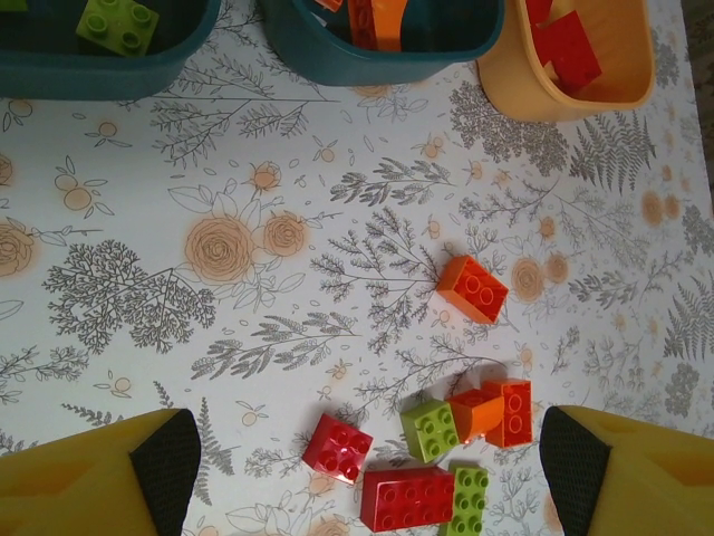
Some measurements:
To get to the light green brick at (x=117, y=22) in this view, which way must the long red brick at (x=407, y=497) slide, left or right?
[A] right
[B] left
[B]
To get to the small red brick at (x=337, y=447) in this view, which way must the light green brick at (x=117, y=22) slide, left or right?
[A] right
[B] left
[A]
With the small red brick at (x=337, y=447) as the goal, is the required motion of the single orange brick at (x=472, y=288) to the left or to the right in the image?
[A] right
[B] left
[B]
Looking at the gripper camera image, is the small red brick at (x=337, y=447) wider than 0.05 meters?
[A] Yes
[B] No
[B]
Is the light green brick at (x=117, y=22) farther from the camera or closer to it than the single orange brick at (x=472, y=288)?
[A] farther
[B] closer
[B]
